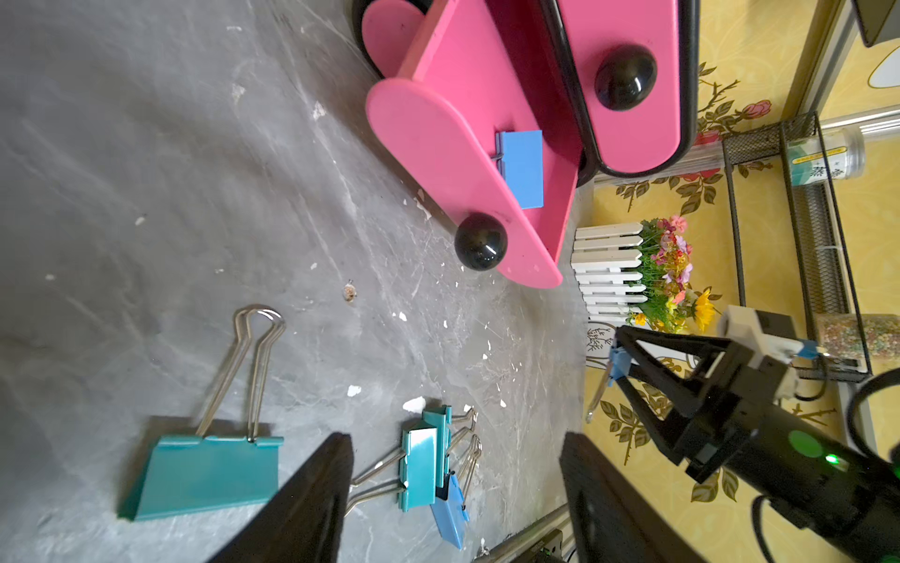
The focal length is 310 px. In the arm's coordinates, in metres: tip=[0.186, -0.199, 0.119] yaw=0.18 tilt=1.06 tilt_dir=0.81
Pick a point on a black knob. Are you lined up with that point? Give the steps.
Black knob: pixel (626, 75)
Going straight down, the gripper lands at: (268, 389)
Gap right in the picture ≈ 0.105 m
Gap up in the picture ≈ 0.154 m
Picture right, in the arm's axes = (cos(yaw), sin(yaw)) = (cos(0.18), sin(0.18)) = (0.984, 0.179)
Picture up, in the arm's axes = (-sin(yaw), cos(yaw)) = (-0.179, 0.984)
Move = gap right × picture right + gap up × picture up = 0.105 × (0.984, 0.179) + 0.154 × (-0.179, 0.984) = (0.076, 0.170) m
Target = tip + move = (0.186, -0.199) + (0.076, 0.170) = (0.262, -0.029) m
Distance to move = √(0.076² + 0.170²) = 0.186 m
Lined up (within 0.02 m)? 0.186 ≥ 0.02, so no
